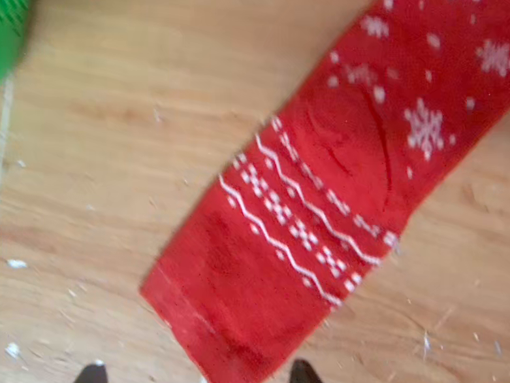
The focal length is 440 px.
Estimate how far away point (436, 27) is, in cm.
21.6
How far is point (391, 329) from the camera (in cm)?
21.1
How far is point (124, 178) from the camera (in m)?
0.242
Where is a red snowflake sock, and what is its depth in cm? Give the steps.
Pixel: (356, 161)
Endpoints: (286, 102), (413, 214)
Span in the image = √((413 - 286)² + (214 - 102)²) = 169 px
Real span ≈ 7.9 cm
Depth = focal length · real span / span in the image = 440 · 7.9 / 169 = 20.6 cm
